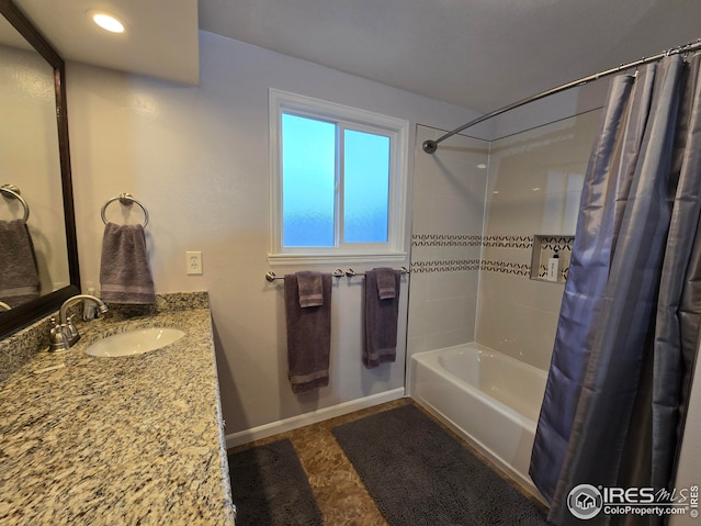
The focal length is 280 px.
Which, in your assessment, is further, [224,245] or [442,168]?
[442,168]

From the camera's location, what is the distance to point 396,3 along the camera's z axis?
1183mm

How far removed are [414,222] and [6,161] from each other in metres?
1.99

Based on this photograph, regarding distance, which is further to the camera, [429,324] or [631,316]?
[429,324]

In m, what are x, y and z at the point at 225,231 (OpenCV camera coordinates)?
(-0.69, -0.18, 1.54)

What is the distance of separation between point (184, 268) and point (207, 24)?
3.94ft

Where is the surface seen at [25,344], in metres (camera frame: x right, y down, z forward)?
(-1.05, 0.26, 0.90)

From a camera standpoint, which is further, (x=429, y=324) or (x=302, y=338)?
(x=429, y=324)

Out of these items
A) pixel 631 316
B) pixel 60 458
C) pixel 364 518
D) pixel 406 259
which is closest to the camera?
pixel 60 458

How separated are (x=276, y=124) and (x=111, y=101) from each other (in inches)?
29.6

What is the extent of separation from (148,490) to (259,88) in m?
1.72

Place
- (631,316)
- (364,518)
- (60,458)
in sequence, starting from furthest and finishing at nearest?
(364,518) → (631,316) → (60,458)

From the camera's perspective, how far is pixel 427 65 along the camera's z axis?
5.33 feet

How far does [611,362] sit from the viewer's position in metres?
0.98

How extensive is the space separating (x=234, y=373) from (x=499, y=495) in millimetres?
1565

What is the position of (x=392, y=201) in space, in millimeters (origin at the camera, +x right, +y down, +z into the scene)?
(307, -449, 2033)

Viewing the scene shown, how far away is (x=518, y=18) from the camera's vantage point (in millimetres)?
1244

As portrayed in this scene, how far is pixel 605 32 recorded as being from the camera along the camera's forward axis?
1314 mm

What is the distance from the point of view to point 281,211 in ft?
5.48

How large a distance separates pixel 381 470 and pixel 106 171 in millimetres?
2067

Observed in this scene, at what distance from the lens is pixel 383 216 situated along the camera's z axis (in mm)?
2068

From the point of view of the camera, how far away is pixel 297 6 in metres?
1.21

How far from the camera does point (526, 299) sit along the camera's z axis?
6.91 feet
